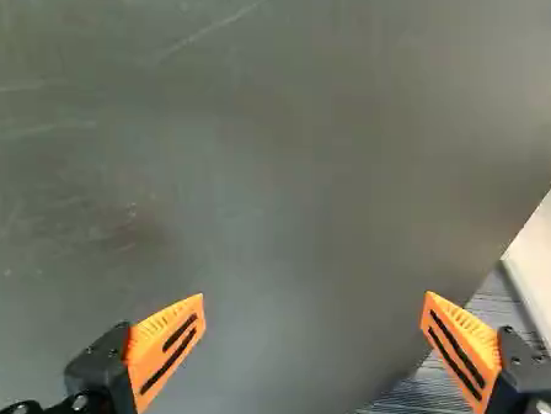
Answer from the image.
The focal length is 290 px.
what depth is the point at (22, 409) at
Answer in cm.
10.5 cm.
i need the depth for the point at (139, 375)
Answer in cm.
12.4 cm.
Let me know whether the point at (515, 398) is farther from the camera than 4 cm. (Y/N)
Y.
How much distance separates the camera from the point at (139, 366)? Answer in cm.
12.5 cm.
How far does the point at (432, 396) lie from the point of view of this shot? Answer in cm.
86.6 cm.
